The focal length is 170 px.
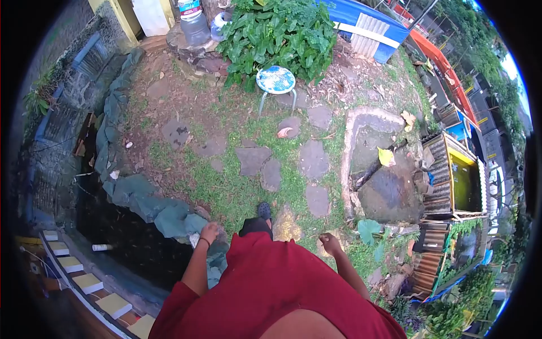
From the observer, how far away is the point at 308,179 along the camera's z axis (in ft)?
5.256

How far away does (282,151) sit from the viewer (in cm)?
162.2

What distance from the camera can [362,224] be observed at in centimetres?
129.5

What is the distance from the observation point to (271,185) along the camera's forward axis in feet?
5.127

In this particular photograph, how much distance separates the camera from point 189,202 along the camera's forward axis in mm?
1440

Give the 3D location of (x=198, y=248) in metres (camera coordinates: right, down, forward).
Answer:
(-0.266, 0.262, 0.535)

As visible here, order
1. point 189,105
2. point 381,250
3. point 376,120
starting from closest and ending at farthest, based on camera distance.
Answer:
point 381,250, point 189,105, point 376,120

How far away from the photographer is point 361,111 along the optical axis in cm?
177.2

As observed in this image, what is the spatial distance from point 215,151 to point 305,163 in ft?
2.837

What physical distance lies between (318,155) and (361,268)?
4.662 ft

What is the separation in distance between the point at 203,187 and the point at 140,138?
1007 millimetres

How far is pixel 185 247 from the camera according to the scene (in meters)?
1.355

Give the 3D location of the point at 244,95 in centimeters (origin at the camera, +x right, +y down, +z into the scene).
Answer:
(-31.7, -84.7, 172.5)

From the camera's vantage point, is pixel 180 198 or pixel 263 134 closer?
pixel 180 198

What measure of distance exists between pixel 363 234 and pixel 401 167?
1.320 meters

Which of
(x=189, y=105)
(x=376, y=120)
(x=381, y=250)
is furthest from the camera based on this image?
(x=376, y=120)

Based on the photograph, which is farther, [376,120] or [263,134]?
[376,120]

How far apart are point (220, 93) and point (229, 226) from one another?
1.394m

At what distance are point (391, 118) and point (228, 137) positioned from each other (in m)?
2.079

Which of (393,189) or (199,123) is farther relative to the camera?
(393,189)

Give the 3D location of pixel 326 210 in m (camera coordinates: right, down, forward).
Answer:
(0.502, 0.345, 1.579)

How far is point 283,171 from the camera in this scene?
62.86 inches

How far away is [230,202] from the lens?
4.973 ft
